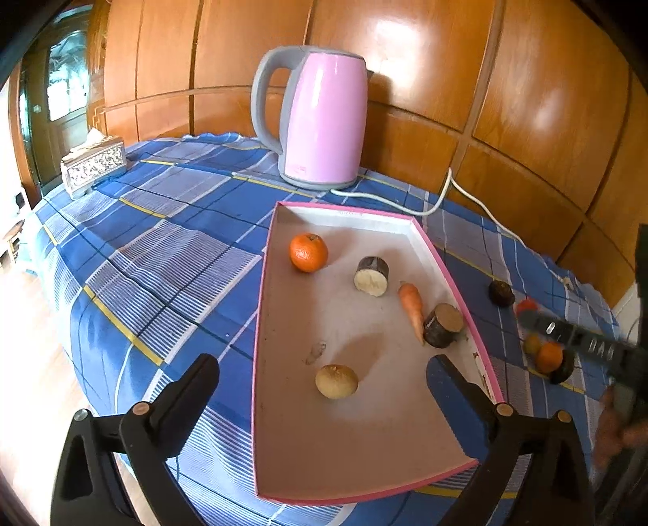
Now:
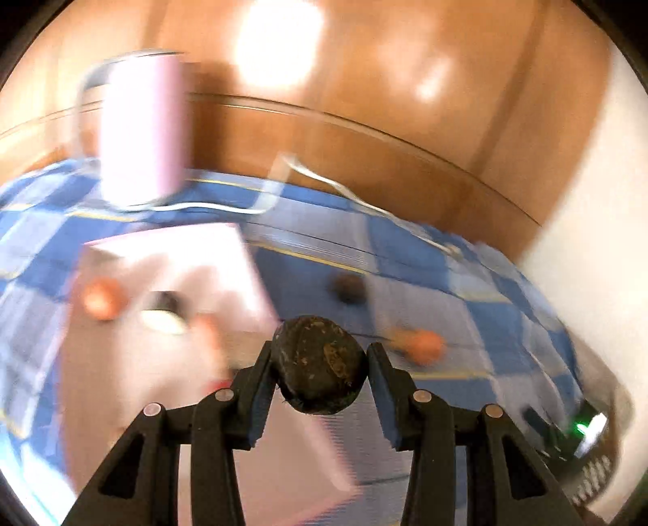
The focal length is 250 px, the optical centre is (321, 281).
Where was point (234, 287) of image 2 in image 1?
[420, 271]
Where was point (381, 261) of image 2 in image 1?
[520, 278]
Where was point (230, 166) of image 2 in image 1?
[388, 171]
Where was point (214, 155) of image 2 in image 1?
[374, 157]
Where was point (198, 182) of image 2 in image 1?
[365, 179]
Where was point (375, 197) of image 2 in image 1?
[508, 222]
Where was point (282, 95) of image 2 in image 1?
[438, 115]
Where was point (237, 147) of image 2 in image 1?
[395, 154]
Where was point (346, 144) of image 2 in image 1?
[490, 170]
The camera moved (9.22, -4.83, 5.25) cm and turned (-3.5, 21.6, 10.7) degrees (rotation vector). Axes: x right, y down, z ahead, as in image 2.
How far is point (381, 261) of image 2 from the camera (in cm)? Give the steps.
Match in image 1: (520, 278)
Lens distortion: too large to triangulate
Depth ≈ 38.5 cm
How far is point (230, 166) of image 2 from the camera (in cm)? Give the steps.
Match in image 1: (388, 171)
Lens distortion: too large to triangulate
Depth ≈ 45.4 cm
